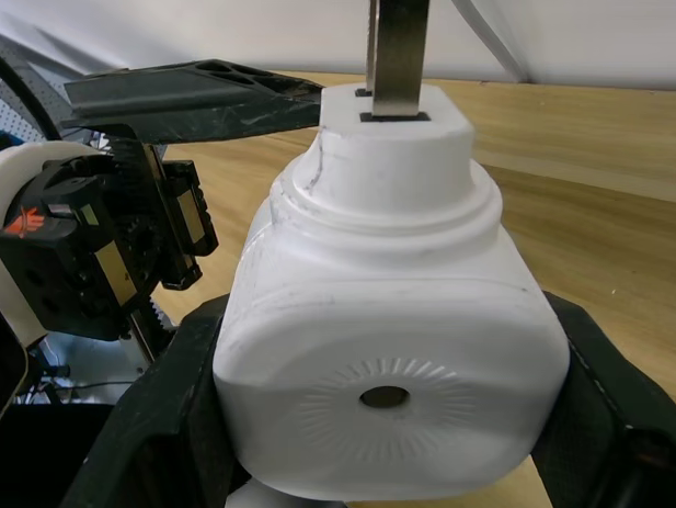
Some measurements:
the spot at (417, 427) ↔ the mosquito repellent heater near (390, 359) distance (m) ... 0.018
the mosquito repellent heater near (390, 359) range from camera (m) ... 0.061
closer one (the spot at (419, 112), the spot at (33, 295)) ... spot at (419, 112)
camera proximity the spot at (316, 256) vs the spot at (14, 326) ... spot at (316, 256)
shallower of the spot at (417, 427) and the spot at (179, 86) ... spot at (417, 427)
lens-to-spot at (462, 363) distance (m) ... 0.062
